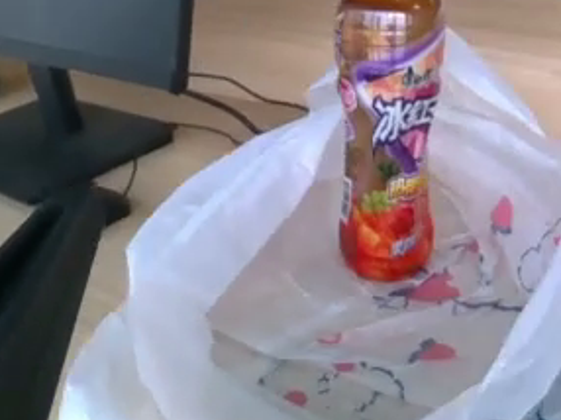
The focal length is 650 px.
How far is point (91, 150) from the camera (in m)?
0.632
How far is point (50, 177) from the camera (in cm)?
59.0
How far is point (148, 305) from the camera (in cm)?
34.2
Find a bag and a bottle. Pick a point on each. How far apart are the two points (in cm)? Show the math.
Bag: pixel (303, 401), depth ≈ 33.7 cm
Bottle: pixel (391, 22), depth ≈ 34.5 cm
Difference in the image plane ≈ 20.5 cm
Depth difference = 34.5 - 33.7 = 0.8 cm
Distance = √(difference in the image plane² + depth difference²) = √(20.5² + 0.8²) = 20.5 cm
